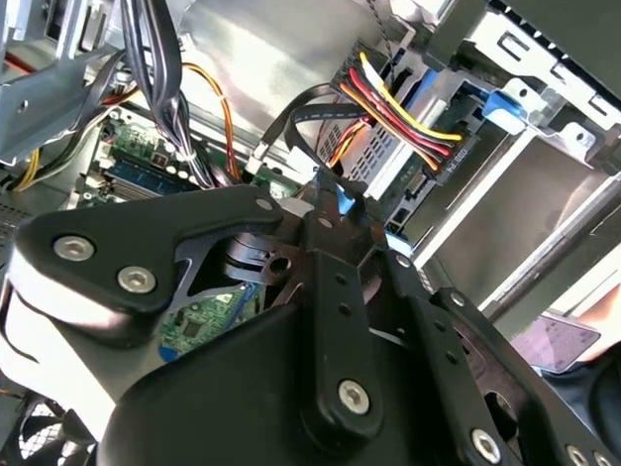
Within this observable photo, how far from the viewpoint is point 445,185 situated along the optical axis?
0.584ft

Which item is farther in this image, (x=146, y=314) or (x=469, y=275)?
(x=469, y=275)

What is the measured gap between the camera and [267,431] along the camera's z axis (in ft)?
0.194

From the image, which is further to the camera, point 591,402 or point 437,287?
point 591,402

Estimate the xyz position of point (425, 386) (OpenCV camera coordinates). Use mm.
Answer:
(23, 30, 77)

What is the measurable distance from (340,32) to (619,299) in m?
0.447

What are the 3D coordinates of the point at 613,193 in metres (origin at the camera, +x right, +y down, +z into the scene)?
(0.131, -0.017, 0.167)

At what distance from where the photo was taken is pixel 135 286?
0.068 m

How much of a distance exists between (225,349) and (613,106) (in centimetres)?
16.5

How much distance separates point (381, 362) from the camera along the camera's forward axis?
8.3 cm

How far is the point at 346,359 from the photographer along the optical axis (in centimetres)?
7.0

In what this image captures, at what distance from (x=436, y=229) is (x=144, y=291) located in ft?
0.499

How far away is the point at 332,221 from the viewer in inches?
4.88

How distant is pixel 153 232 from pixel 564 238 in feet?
0.589

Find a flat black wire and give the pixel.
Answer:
(296,119)

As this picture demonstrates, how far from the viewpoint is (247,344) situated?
0.236 ft

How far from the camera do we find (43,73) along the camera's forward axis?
163 mm

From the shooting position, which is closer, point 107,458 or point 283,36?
point 107,458
